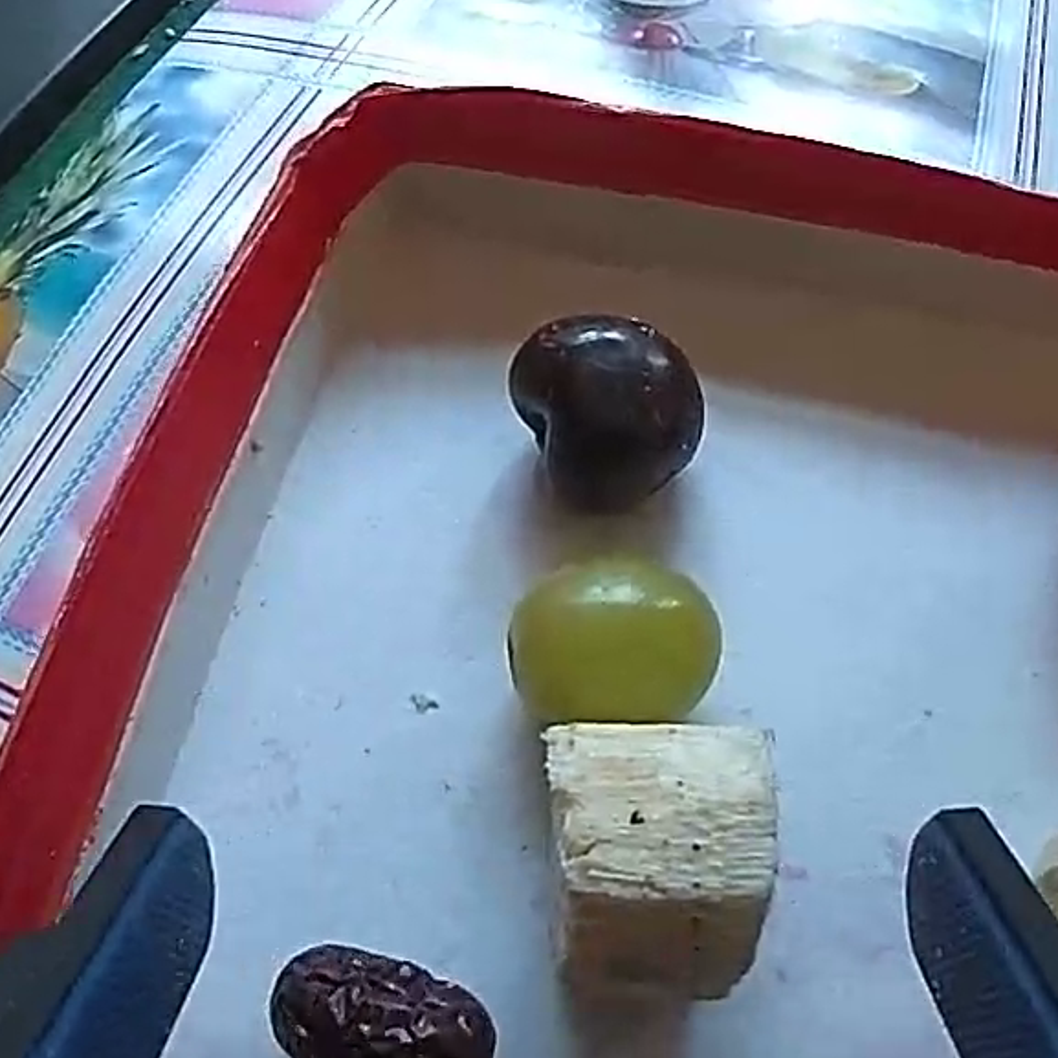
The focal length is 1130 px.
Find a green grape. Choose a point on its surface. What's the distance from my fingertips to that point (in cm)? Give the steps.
Where the fingertips would meet: pixel (558, 816), depth ≈ 13.1 cm
Green grape: pixel (611, 642), depth ≈ 12.8 cm
Forward = object depth − fingertip depth = 12.8 − 13.1 = -0.3 cm
Right of the fingertips ≈ 0.6 cm
Down from the fingertips ≈ -2.1 cm
Total distance = √(forward² + right² + down²) = √((-0.3)² + 0.6² + (-2.1)²) = 2.2 cm
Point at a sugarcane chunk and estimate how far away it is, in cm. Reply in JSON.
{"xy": [659, 857], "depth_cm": 10.8}
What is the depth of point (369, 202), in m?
0.178
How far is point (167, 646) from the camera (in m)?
0.141
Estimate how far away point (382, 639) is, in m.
0.151
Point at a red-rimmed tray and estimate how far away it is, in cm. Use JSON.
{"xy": [136, 602], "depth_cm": 13.5}
